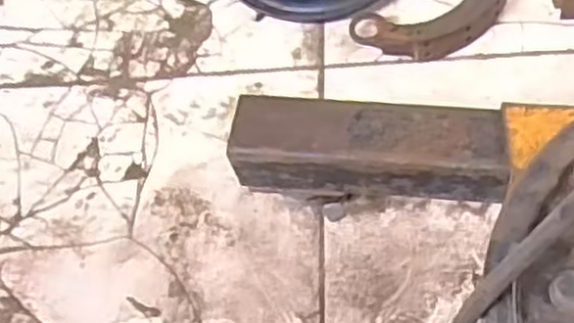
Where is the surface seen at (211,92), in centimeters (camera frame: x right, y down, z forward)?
(-8.3, -7.7, 86.0)

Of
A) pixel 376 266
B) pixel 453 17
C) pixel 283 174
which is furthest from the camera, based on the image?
pixel 453 17

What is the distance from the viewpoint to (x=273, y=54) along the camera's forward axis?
86.7 cm

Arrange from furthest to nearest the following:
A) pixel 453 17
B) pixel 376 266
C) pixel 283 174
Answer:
pixel 453 17 → pixel 376 266 → pixel 283 174

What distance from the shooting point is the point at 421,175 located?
23.52 inches

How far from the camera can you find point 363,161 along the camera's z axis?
1.990 ft

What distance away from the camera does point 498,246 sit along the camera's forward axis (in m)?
0.387

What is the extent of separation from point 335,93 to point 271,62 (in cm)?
8.7

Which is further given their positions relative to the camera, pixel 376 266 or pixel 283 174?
pixel 376 266

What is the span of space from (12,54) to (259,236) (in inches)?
15.04

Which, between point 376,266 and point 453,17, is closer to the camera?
point 376,266

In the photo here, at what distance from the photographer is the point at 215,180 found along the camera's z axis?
0.804 m

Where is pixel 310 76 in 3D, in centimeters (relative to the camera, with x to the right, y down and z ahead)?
(2.9, -9.5, 84.9)

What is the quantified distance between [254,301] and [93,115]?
29.6 cm

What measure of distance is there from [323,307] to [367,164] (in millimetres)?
180

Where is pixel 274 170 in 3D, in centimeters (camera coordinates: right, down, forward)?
(-0.9, 0.9, 64.6)

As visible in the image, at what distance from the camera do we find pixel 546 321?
0.372 meters

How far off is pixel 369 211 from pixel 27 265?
1.157 feet

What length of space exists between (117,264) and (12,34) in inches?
13.13

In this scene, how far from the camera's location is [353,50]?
847mm

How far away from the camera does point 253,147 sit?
623 mm

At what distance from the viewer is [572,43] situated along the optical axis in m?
0.813
